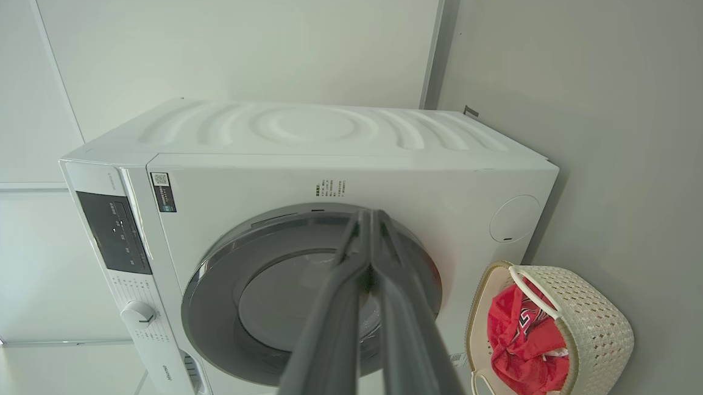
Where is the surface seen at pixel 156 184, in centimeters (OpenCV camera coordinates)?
(-26.6, -1.8, 41.0)

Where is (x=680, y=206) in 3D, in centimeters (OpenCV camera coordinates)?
(41.2, 1.1, 34.7)

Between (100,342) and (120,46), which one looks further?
(100,342)

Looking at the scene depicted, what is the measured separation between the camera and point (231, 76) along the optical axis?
0.904 m

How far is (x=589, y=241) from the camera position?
1.533ft

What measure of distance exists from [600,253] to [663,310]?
112mm

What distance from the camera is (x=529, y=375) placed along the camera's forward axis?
0.431 meters

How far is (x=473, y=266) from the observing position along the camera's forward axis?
21.61 inches

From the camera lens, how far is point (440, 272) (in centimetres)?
55.1

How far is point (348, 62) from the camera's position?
2.999 feet

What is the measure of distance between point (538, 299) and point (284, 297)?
396 mm

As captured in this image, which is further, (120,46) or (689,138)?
(120,46)

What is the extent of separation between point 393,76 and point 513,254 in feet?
2.138

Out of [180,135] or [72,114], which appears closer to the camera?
[180,135]

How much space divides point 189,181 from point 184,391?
19.92 inches

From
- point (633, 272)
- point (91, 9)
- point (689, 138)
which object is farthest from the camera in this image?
point (91, 9)

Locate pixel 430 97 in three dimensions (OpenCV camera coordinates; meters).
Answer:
(0.258, -0.334, 0.999)

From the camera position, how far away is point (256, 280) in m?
0.480

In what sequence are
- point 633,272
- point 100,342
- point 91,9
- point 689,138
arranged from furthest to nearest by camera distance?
point 100,342 > point 91,9 > point 633,272 > point 689,138

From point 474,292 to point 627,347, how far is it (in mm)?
254

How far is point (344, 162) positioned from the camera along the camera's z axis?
0.444m

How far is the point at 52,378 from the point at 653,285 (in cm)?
181.2

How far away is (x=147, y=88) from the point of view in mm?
893
